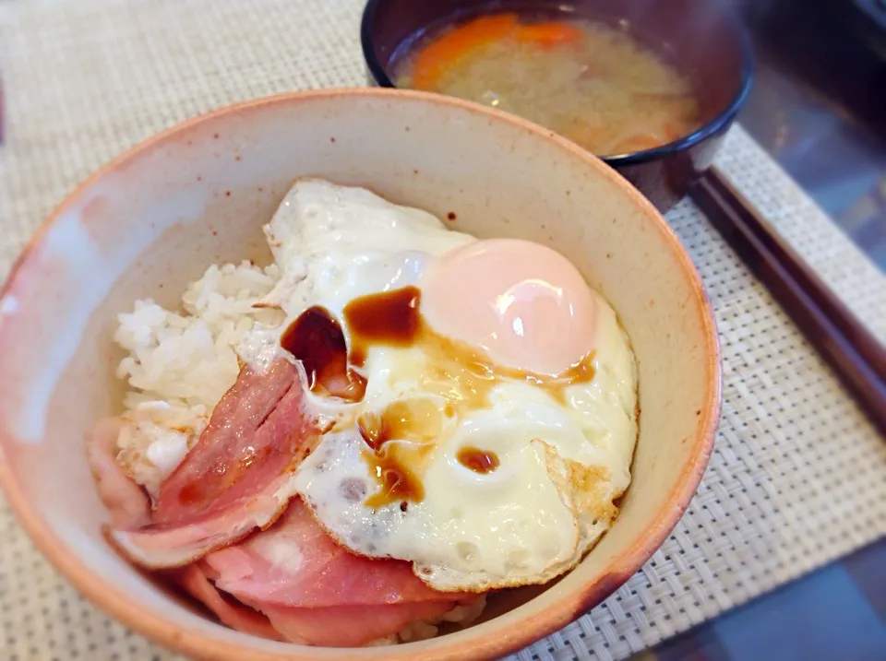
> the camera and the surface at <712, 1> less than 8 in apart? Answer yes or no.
No
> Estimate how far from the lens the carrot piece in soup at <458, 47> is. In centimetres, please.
Roughly 30.4 cm from the viewpoint.
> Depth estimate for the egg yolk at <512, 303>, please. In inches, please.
I'd estimate 8.4 in.
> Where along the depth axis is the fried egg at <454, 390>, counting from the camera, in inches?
Roughly 8.0 in from the viewpoint.
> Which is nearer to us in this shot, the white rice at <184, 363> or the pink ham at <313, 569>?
The closer one is the pink ham.
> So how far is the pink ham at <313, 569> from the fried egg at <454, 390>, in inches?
Estimated: 1.9 in.
